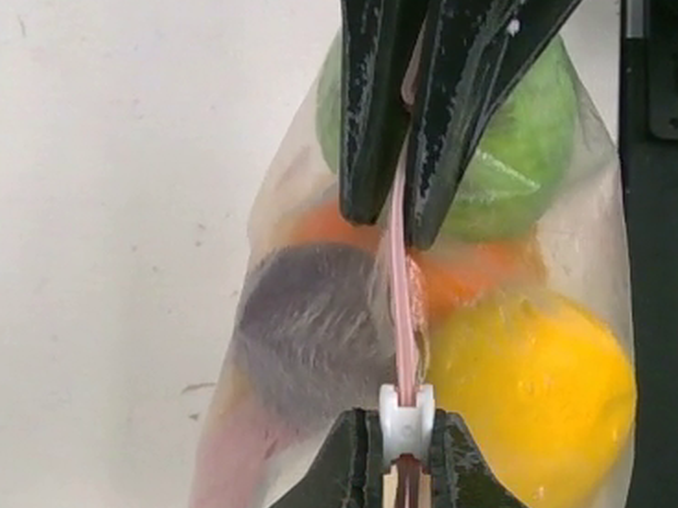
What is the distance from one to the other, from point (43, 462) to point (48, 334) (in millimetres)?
72

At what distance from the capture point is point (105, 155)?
1.577ft

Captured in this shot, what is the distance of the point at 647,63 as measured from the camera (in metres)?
0.464

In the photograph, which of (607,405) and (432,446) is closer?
(432,446)

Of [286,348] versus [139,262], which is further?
[139,262]

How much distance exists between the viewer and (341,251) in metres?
0.167

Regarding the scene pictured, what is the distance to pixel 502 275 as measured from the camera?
0.175 metres

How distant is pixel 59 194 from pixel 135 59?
8.9cm

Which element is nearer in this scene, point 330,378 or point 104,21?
point 330,378

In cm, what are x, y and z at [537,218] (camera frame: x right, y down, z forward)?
(4.5, -0.8, 18.1)

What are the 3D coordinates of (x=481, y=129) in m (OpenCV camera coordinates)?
(0.026, -0.022, 0.145)

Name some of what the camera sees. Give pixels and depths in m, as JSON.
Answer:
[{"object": "pink-red zipper", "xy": [402, 308], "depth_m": 0.136}]

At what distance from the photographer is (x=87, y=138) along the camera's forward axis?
48.3cm

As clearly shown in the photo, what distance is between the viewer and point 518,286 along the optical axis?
176mm

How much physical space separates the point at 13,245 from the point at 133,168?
3.16 inches

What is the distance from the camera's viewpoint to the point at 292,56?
1.584ft

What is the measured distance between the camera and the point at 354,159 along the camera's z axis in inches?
5.57

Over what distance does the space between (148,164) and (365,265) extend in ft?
1.123
